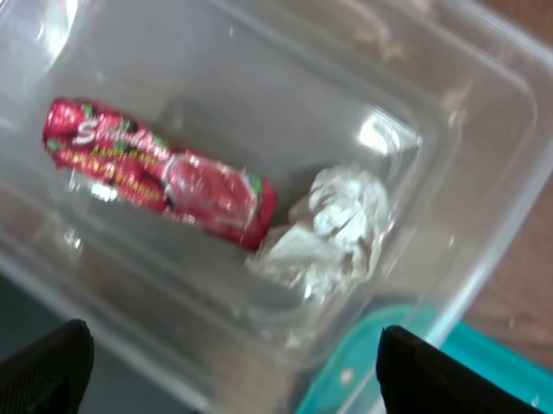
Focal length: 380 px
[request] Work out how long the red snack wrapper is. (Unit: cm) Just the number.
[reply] 13.9
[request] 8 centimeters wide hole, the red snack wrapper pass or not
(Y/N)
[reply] Y
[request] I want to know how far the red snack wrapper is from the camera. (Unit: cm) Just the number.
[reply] 21.4
